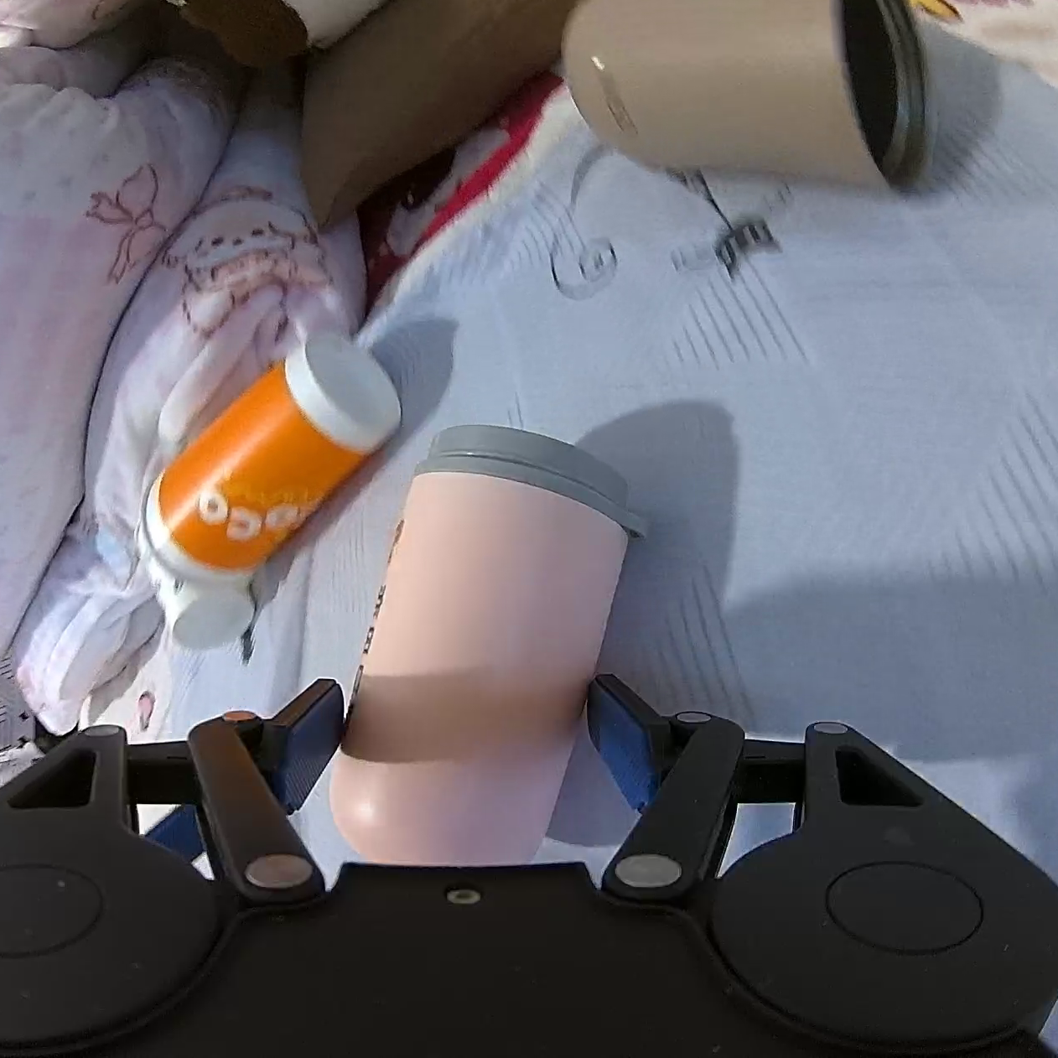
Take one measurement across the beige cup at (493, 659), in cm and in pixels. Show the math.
True size ≈ 4.8 cm
Edge pixels: (373, 623), (586, 688)
Size in the image = √((586 − 373)² + (688 − 623)²) = 223 px
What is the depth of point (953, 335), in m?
0.11
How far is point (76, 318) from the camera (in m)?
0.29
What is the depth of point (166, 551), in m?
0.30
